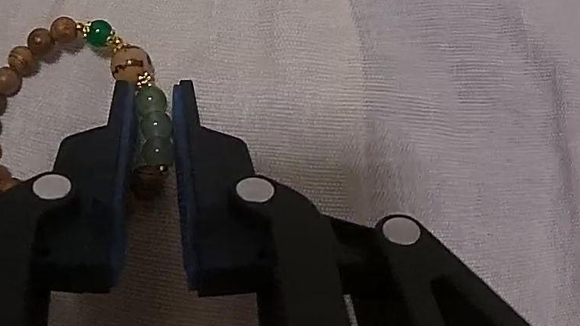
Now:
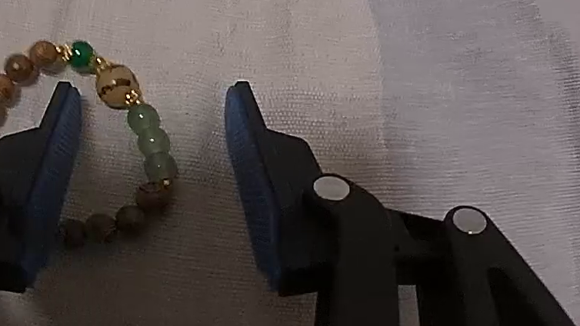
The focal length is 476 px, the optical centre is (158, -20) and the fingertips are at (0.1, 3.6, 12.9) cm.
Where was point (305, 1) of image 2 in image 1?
[291, 9]
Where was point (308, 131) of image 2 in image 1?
[295, 135]
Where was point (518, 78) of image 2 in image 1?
[504, 91]
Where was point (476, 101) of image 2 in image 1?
[463, 112]
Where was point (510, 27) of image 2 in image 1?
[497, 40]
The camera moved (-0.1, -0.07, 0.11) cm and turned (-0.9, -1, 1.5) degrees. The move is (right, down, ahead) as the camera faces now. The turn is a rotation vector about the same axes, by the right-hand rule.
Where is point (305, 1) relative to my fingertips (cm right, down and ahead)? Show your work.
Same point in image 1: (291, 9)
Lens distortion: small
With the camera's turn undone = (291, 9) rotated by (0.9, 1, -1.5) degrees = (301, -2)
Parallax in x = 301 - 305 = -4 px, too small to triangulate
Depth by eye ~ 13.9 cm
Right of the camera ~ 4.5 cm
Down from the camera ~ 0.6 cm
From the fingertips = (right, down, depth) - fingertips = (4.5, 0.6, 13.9) - (0.1, 3.6, 12.9) = (4.4, -3.0, 1.0) cm
Between the fingers? no
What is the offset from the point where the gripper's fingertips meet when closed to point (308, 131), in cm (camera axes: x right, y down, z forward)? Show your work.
Same point in image 1: (295, 135)
Lens distortion: too large to triangulate
Depth by eye ~ 11.7 cm
Right of the camera ~ 4.0 cm
Down from the camera ~ 4.0 cm
From the fingertips = (right, down, depth) - fingertips = (4.0, 4.0, 11.7) - (0.1, 3.6, 12.9) = (3.9, 0.4, -1.2) cm
Between the fingers? maybe
